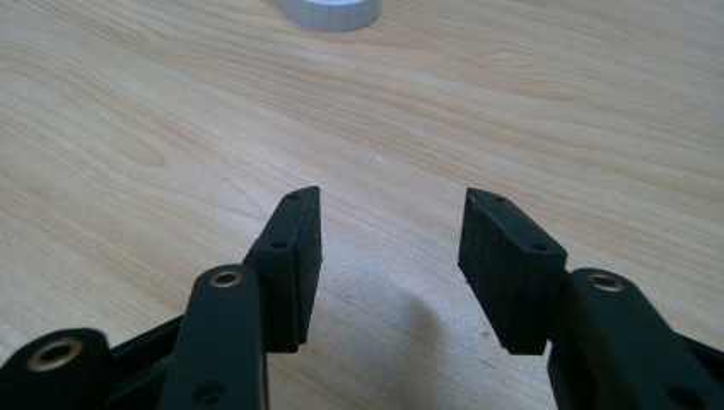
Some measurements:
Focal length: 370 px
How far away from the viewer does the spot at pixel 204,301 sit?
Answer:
2.4 in
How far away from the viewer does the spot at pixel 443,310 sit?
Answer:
4.7 in
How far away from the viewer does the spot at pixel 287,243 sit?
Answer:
2.9 in
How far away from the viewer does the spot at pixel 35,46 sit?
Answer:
7.1 in
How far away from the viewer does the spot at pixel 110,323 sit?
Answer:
4.3 in
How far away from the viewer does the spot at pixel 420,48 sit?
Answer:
8.0 in
